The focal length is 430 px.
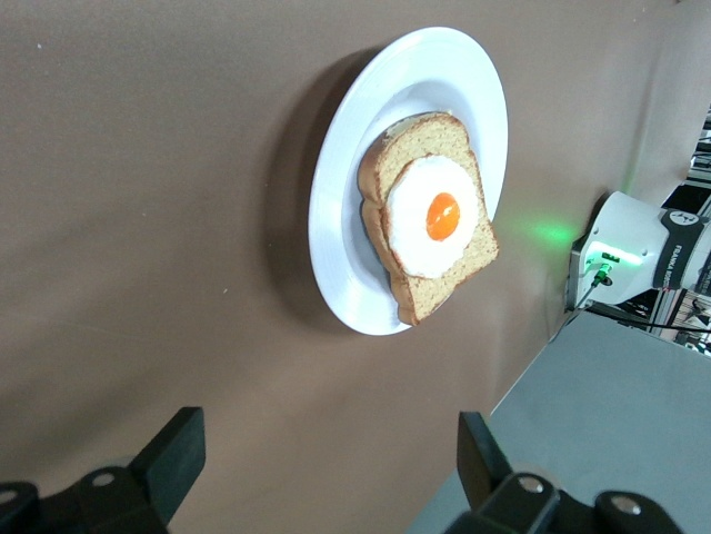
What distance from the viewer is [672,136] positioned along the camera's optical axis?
3.101ft

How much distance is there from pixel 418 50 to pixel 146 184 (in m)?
0.173

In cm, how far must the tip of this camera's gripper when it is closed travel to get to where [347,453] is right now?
28.1

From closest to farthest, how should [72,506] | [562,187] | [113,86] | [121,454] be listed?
1. [72,506]
2. [113,86]
3. [121,454]
4. [562,187]

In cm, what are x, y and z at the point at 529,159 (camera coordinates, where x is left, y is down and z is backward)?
(-19.4, -12.7, -48.7)

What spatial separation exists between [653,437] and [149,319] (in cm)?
146.4

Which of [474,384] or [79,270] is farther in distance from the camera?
[474,384]

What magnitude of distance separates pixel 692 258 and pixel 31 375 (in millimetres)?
779

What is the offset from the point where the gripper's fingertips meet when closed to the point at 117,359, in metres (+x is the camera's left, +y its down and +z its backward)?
(0.118, -0.016, -0.062)

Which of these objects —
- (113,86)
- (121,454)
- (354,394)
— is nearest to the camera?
(113,86)

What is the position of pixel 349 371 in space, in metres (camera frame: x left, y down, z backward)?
(0.008, 0.087, -0.378)

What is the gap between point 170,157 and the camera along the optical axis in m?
0.212

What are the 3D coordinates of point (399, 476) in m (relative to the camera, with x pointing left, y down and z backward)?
(-0.049, 0.251, -0.525)

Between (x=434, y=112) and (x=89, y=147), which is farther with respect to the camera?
(x=434, y=112)

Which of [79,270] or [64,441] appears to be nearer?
[79,270]

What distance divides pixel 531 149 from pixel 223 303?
388 millimetres

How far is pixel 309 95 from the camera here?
0.256m

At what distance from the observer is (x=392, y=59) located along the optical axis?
24.6 cm

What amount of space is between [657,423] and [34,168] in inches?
61.72

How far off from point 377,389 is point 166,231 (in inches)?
10.58

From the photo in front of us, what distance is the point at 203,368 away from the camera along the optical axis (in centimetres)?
26.8

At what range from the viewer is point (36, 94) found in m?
0.168

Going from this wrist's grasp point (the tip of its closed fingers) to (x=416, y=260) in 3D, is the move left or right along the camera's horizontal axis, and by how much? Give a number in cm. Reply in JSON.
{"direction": "right", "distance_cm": 5.2}

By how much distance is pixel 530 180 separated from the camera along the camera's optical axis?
1.669ft

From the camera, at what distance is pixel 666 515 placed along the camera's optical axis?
93 mm

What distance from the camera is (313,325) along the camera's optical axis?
0.327 m

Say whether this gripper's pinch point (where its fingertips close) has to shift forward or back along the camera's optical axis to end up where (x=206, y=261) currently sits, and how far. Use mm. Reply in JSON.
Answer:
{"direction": "forward", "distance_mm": 80}
